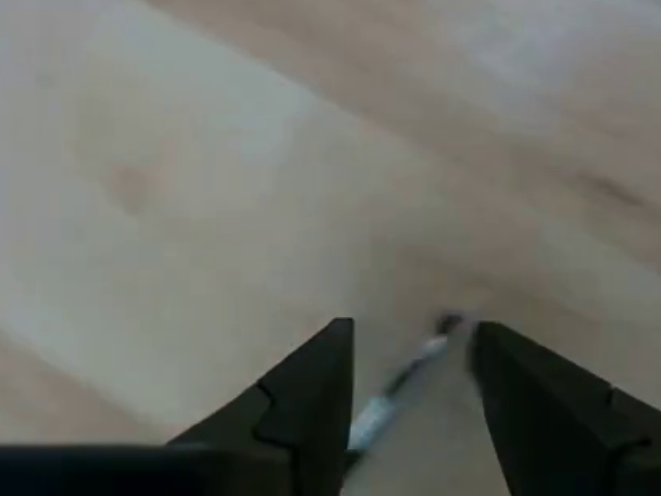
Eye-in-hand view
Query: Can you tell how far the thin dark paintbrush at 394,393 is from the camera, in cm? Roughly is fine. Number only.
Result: 12
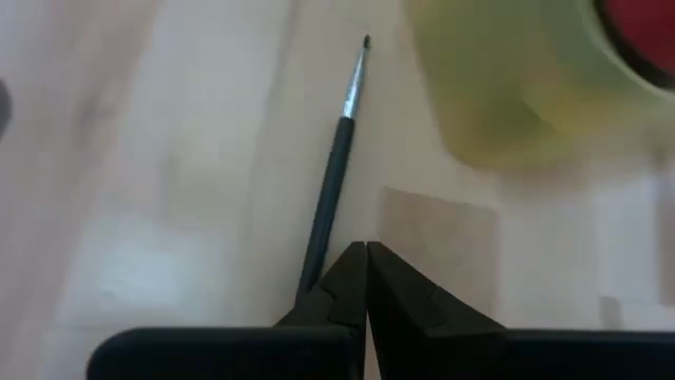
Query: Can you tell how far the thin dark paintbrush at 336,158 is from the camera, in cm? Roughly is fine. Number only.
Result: 12
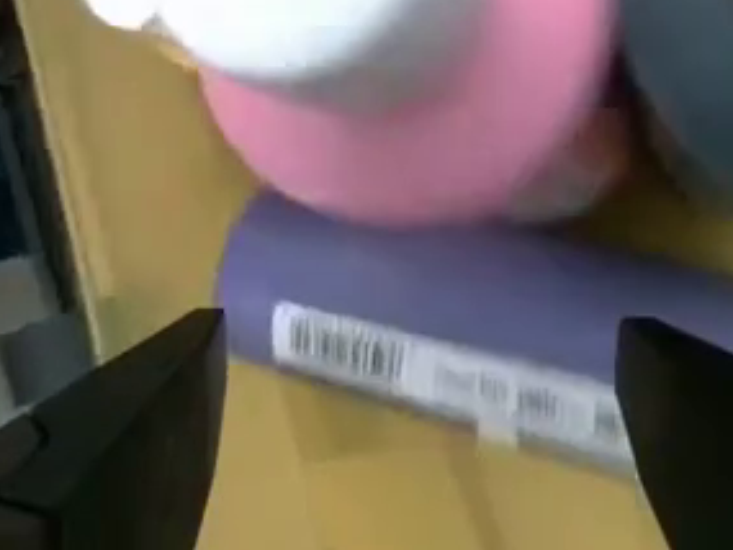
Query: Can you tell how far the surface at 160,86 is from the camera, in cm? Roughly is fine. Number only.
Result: 26
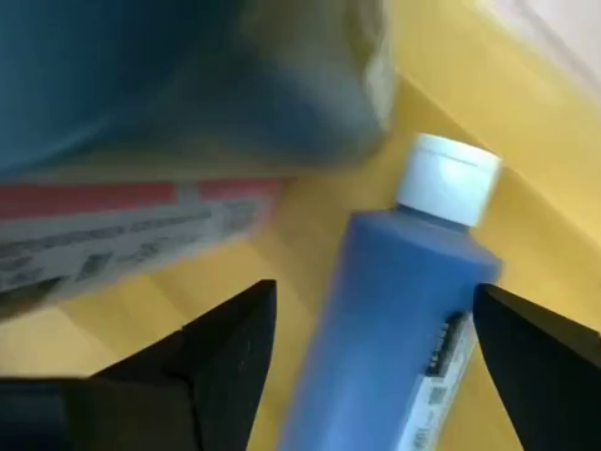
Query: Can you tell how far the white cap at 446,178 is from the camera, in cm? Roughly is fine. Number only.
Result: 12
